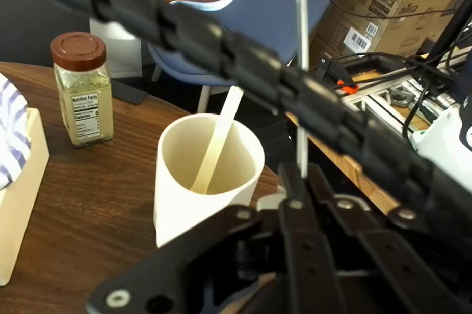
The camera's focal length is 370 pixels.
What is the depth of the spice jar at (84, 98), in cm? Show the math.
Real size: about 11.2 cm
Edge pixels: (75, 32), (91, 143)
Size in pixels = sqrt((91 - 75)^2 + (143 - 32)^2) = 112 px
Distance = focal length * real size / size in pixels = 370 * 11.2 / 112 = 37.0 cm
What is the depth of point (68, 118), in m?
0.359
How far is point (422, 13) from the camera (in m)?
2.056
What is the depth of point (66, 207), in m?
0.339
